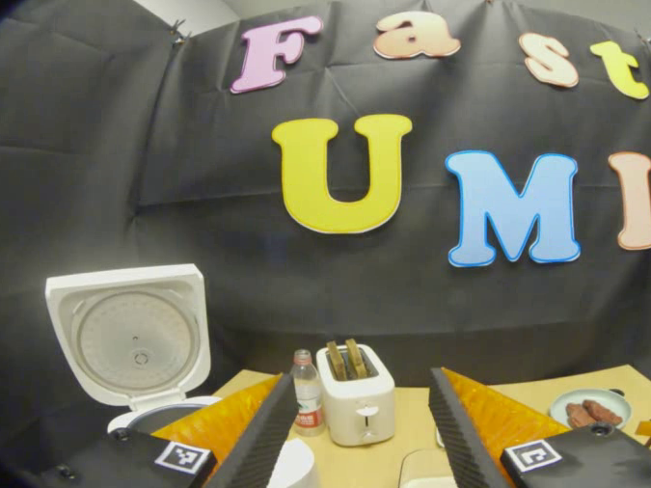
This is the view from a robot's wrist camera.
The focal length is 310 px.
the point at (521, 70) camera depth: 62cm.
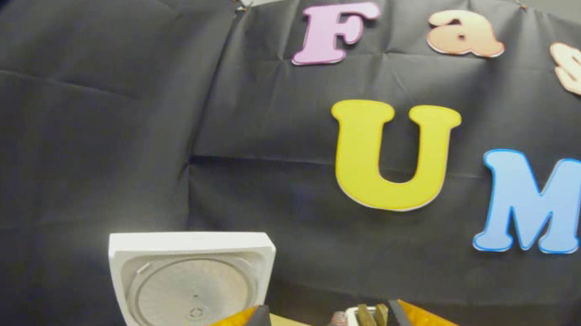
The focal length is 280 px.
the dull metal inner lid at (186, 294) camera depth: 37cm.
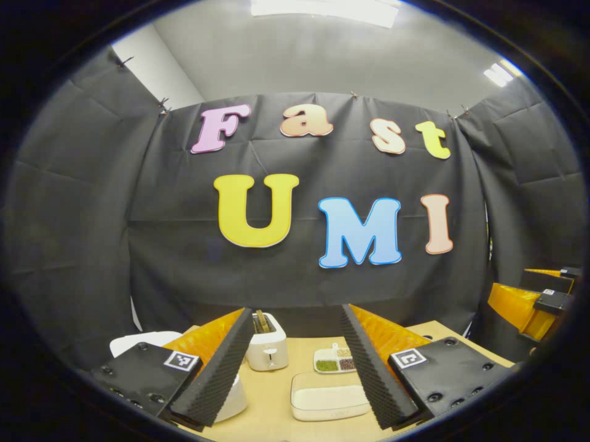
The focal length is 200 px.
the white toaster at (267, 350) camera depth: 49cm.
